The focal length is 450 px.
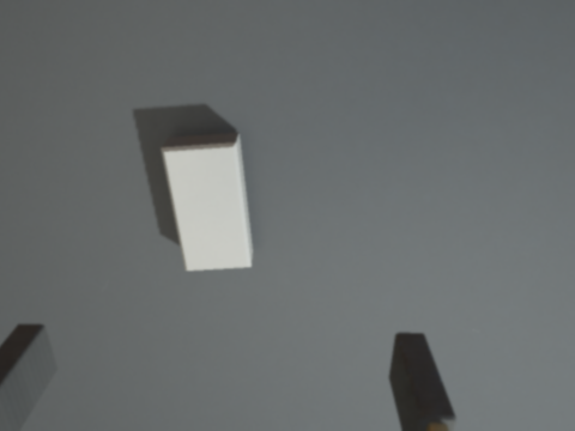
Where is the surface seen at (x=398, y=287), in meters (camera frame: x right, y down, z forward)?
(0.056, 0.037, 0.230)

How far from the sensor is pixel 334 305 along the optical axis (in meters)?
0.234

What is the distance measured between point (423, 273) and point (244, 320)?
9.4cm

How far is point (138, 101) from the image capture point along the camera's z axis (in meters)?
0.185

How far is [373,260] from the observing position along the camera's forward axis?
222 mm

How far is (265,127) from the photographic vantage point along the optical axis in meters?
0.191

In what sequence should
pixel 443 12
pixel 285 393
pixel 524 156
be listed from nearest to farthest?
pixel 443 12
pixel 524 156
pixel 285 393

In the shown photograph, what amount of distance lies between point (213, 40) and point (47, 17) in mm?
63

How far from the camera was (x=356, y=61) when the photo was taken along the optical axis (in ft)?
0.588

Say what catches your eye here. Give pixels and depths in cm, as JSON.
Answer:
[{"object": "block", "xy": [209, 200], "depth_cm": 18.7}]

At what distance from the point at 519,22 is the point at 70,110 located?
7.14 inches

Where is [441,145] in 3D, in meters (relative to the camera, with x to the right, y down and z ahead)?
(0.066, -0.030, 0.196)

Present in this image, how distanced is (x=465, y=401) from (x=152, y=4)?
26.4 centimetres

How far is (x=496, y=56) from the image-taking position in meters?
0.179

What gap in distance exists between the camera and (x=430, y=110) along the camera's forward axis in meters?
0.189

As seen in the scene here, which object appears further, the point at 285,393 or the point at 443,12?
the point at 285,393

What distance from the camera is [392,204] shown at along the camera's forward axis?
0.683ft

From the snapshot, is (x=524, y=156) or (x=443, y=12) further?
(x=524, y=156)
